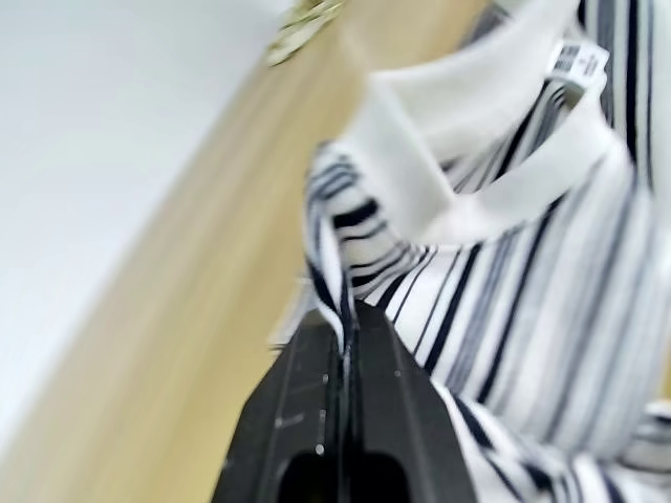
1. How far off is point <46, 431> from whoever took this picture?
38.0 centimeters.
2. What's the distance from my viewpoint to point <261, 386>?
6.2 centimeters.
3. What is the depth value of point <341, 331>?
7.0 centimeters.
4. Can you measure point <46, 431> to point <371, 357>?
51.2 centimeters.
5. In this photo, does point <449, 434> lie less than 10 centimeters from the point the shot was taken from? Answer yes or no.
Yes.
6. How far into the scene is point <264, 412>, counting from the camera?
5.9 centimeters.
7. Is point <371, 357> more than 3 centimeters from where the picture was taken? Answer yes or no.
Yes.
